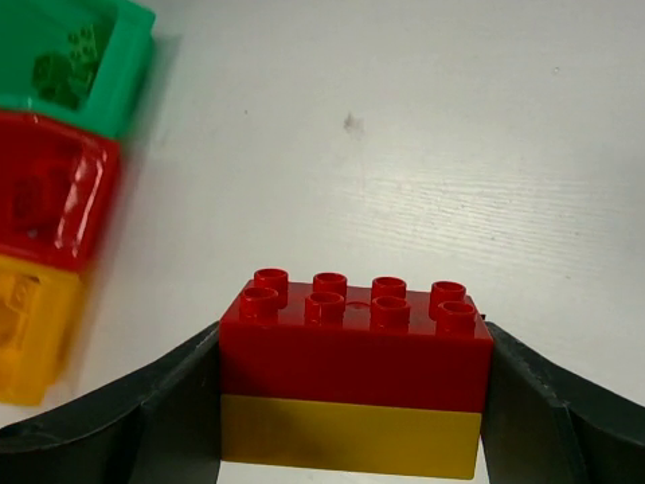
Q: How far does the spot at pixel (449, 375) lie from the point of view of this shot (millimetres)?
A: Approx. 119 millimetres
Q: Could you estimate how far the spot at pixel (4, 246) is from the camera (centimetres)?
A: Approx. 45.2 centimetres
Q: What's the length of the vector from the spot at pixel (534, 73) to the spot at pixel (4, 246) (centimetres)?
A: Approx. 43.0 centimetres
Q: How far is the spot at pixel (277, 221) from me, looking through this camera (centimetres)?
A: Approx. 40.1 centimetres
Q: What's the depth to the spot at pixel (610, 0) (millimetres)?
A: Approx. 309 millimetres
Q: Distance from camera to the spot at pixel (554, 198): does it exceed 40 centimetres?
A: No
